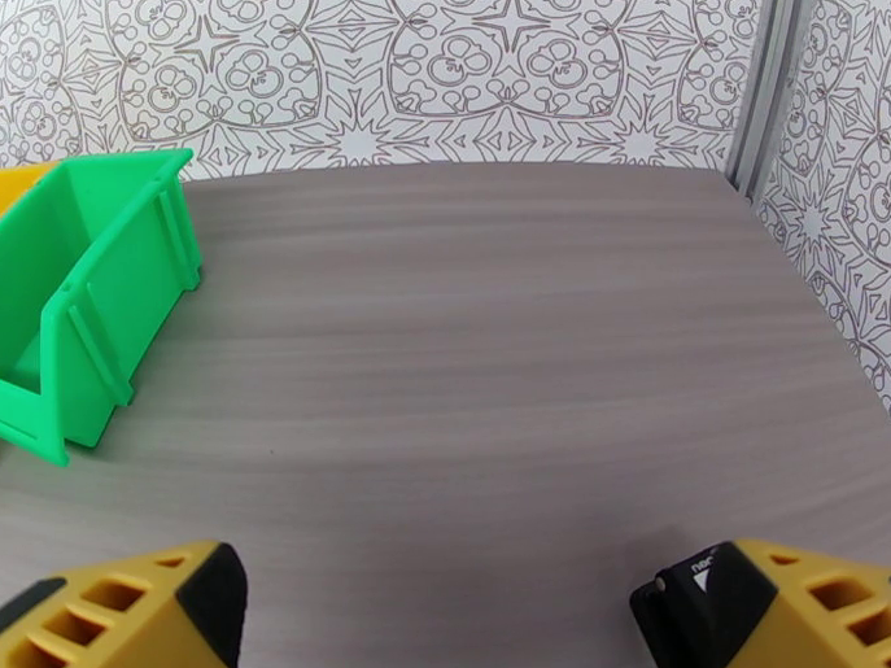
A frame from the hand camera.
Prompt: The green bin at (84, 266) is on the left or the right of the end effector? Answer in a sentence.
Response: Relative to the end effector, the green bin at (84, 266) falls on the left.

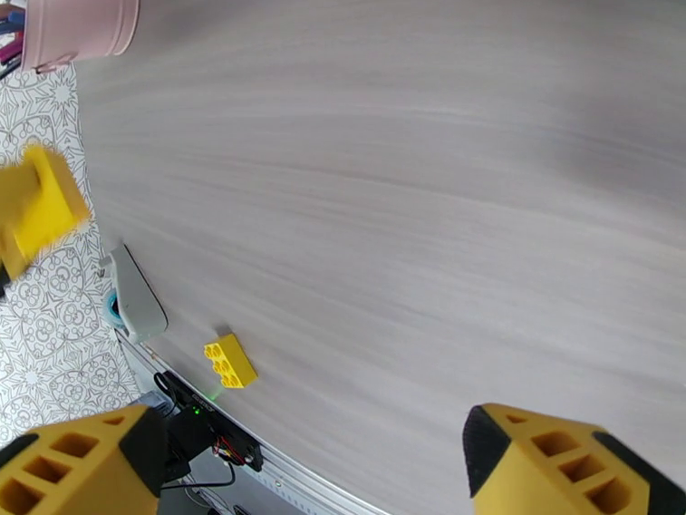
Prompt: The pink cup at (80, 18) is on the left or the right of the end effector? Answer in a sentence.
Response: Relative to the end effector, the pink cup at (80, 18) falls on the left.

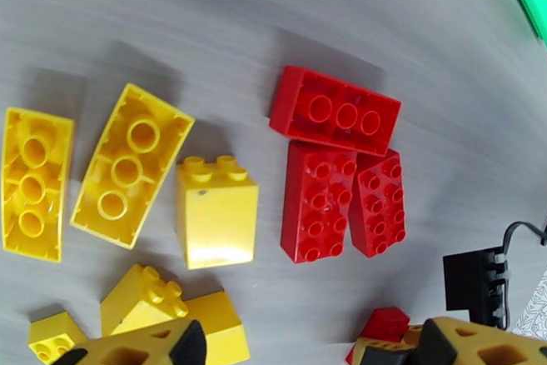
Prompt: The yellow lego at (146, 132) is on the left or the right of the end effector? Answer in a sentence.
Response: Relative to the end effector, the yellow lego at (146, 132) falls on the left.

